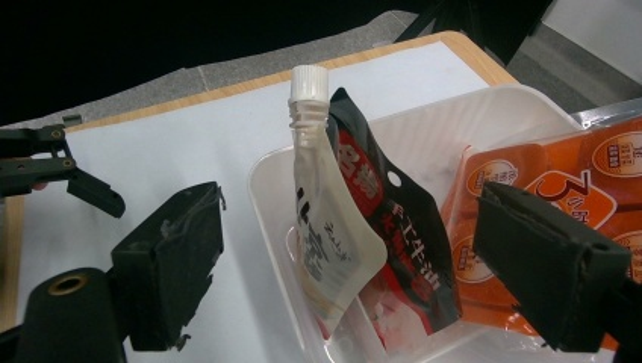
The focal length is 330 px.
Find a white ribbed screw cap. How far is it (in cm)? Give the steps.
Pixel: (308, 89)
Edge pixels: (291, 84), (327, 84)
Size in pixels = 327 - 291 = 36 px
Physical size: about 1.5 cm
Distance = focal length * physical size / size in pixels = 330 * 1.5 / 36 = 13.8 cm
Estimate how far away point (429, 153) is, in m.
0.293
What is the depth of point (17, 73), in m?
0.992
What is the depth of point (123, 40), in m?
1.048
